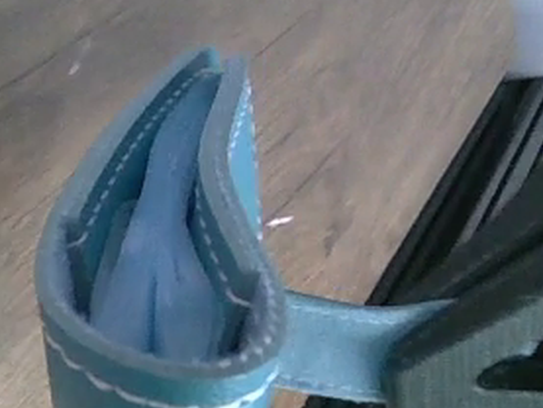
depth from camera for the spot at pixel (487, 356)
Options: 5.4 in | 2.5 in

5.4 in

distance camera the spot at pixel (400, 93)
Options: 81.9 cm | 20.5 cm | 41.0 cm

41.0 cm

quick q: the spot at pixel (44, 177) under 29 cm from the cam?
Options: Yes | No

Yes

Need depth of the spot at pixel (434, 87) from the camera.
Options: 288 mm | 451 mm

451 mm

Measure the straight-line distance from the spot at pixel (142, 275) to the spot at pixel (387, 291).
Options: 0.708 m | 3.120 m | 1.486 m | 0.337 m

0.337 m

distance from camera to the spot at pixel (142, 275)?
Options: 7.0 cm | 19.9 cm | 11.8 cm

7.0 cm

